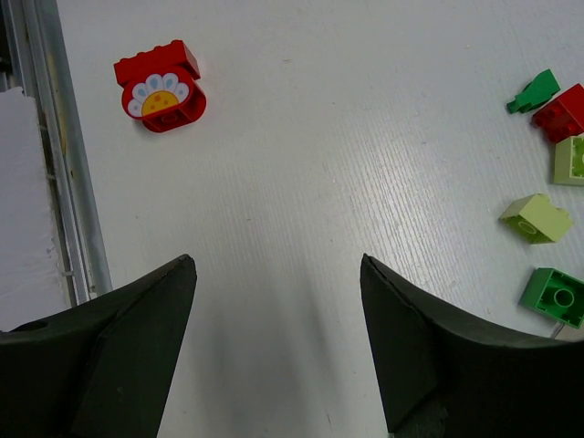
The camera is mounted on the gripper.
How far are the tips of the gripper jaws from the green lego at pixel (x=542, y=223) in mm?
about 206 mm
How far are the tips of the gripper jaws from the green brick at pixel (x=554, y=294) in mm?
about 218 mm
